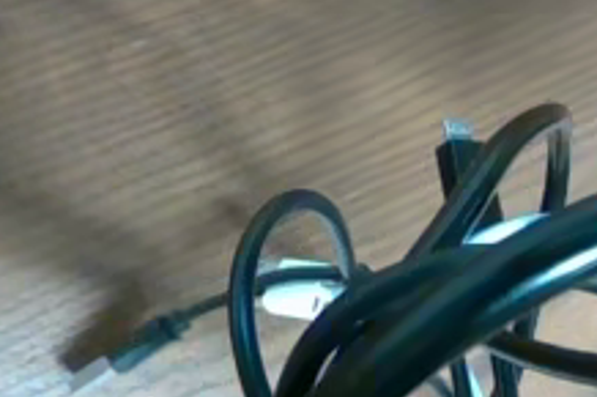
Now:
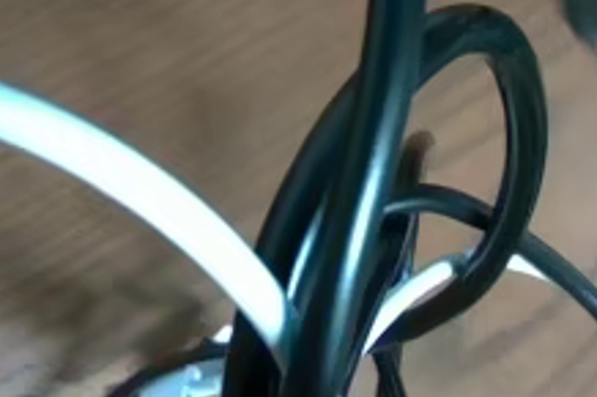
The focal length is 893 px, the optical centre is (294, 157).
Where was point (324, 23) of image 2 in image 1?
[511, 94]
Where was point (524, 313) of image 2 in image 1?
out of view
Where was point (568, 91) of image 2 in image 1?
out of view
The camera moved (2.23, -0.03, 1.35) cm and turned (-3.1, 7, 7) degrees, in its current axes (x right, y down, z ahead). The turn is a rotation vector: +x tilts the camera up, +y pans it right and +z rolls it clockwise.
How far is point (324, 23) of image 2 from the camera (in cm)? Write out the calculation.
In image 1: (511, 94)
Lens distortion: small
With the camera's turn undone = (511, 94) rotated by (3.1, -7, -7) degrees = (387, 28)
Parallax in x = 387 - 324 = 63 px
Pixels from centre = 387 - 294 = 93 px
Depth = (focal length * move right - pixels from centre * move ahead) / parallax = (893 * 2.23 - 93 * 1.35) / 63 = (1991.39 - 125.55) / 63 = 1865.84 / 63 = 29.6 cm
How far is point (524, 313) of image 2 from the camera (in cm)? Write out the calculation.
In image 1: out of view, so can't triangulate
Depth by eye ≈ 31.2 cm
